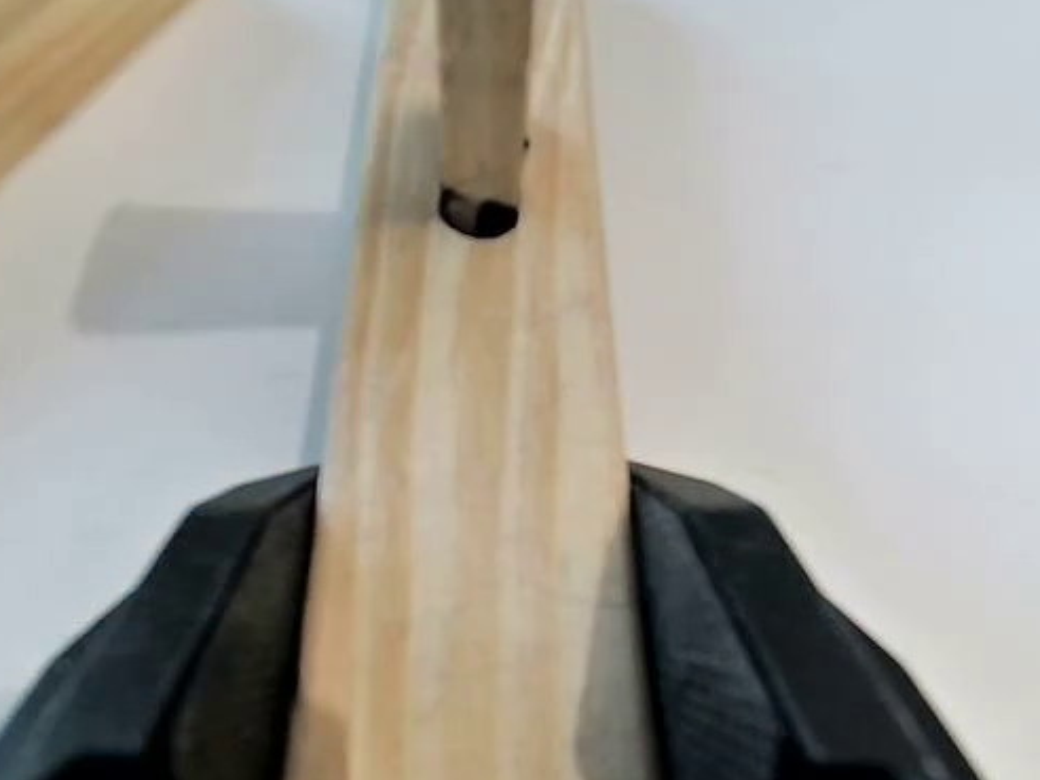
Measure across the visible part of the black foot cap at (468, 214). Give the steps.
Physical size ≈ 1.3 cm
Edges: (439, 207), (514, 227)
Apparent size = √((514 - 439)² + (227 - 207)²) = 78 px
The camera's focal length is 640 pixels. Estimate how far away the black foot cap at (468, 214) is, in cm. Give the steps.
Depth = focal length × physical size / apparent size = 640 × 1.3 / 78 = 10.7 cm
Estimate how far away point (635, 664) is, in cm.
7.5
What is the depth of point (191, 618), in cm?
6.0
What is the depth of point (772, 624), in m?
0.06
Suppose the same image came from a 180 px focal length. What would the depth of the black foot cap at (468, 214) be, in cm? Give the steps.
Depth = focal length × physical size / apparent size = 180 × 1.3 / 78 = 3.0 cm
